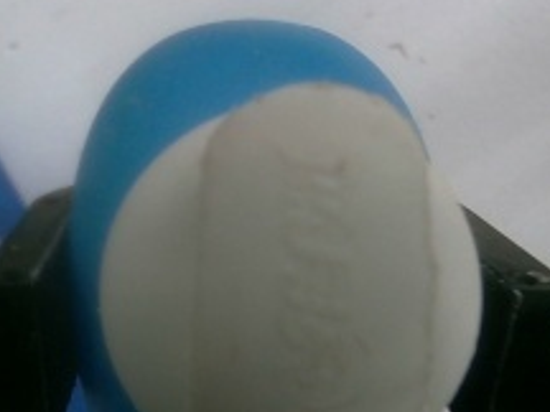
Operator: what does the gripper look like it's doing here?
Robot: It seems to be gripping or closing in on a rounded plastic object between its dark jaws.
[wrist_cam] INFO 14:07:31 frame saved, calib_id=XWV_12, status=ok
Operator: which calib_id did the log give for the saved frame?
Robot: XWV_12
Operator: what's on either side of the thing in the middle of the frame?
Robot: dark gripper jaws
Operator: How far away from the viewer does the spot at pixel (x=36, y=334) sit? No need to be exact. Say it as you would aloud.
Robot: Seven centimetres
Operator: Work out how far the spot at pixel (x=398, y=34) is from the camera's viewpoint. No need to be exact. Say it as you would aloud.
Robot: Forty-two centimetres
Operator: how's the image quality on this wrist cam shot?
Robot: It's soft and blurry, with low detail and rather dull lighting.
Operator: So how far away from us is the white cap at (x=286, y=309) in this picture? No need to be exact. Say it as you would aloud.
Robot: Six centimetres
Operator: Distance, the spot at pixel (x=398, y=34) to the spot at pixel (x=19, y=179)? No need to be exact. Say it as you would aloud.
Robot: Thirty centimetres
